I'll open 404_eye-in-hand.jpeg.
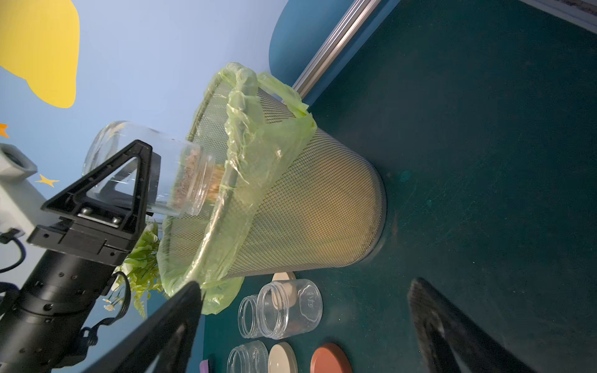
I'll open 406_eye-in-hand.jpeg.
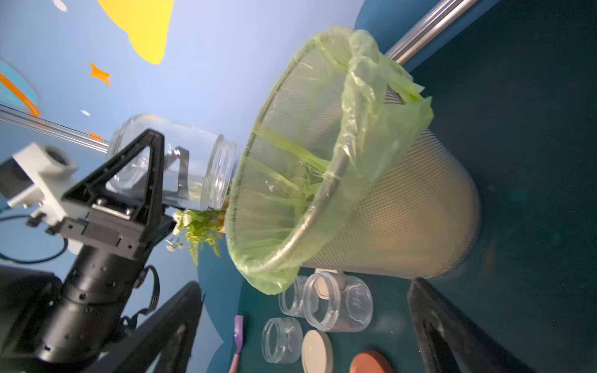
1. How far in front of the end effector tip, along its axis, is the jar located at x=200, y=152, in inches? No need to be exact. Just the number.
5
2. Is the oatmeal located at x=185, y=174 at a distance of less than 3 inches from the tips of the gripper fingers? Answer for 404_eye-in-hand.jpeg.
no
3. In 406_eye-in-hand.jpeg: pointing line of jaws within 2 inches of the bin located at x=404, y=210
no
